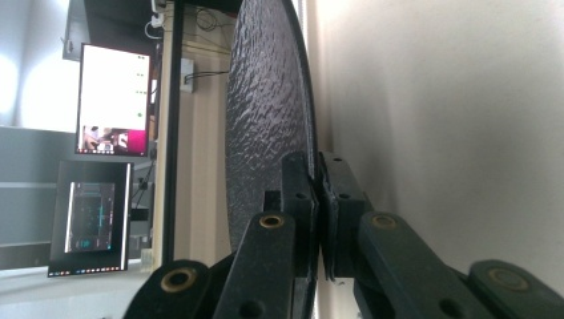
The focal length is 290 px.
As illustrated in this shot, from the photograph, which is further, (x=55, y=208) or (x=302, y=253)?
(x=55, y=208)

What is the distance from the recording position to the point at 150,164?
6.010ft

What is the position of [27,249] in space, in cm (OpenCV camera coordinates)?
(-146.4, 52.2, 164.5)

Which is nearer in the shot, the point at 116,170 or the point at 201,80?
the point at 201,80

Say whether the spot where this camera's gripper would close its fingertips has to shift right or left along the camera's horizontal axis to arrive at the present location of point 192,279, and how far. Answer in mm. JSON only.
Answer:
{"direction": "left", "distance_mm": 29}

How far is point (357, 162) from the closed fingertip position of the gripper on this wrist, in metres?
0.111

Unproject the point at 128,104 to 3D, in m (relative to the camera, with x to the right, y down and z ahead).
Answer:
(-0.873, -0.310, 1.633)

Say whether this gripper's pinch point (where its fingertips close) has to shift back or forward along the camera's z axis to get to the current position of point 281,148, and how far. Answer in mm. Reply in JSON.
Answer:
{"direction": "forward", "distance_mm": 46}

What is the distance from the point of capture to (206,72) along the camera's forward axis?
153.9 centimetres

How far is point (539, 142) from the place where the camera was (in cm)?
11.3

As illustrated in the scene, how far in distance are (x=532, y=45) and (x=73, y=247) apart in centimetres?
189.7

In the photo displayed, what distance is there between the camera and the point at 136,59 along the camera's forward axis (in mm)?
1658

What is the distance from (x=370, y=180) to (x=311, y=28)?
16.3 cm

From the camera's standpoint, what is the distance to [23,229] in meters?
1.647

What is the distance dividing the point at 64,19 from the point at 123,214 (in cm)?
307.6

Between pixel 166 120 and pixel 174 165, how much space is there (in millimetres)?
202

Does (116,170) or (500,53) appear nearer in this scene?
(500,53)

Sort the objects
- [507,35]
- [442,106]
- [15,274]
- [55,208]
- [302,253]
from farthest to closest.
[15,274] > [55,208] > [442,106] > [507,35] > [302,253]

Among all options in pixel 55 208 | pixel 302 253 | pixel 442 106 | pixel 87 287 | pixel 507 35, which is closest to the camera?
pixel 302 253

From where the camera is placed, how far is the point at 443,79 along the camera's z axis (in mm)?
153

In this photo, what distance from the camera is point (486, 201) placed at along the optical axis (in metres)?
0.130

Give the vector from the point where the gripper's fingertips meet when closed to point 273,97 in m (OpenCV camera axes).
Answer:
(-0.015, -0.041, 0.052)

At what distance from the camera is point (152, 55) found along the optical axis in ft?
5.545

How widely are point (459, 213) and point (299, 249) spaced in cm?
10.1

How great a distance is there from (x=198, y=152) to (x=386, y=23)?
1358 millimetres

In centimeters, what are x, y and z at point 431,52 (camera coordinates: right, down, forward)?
(8.4, -6.0, 16.0)

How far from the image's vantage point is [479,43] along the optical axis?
0.136 metres
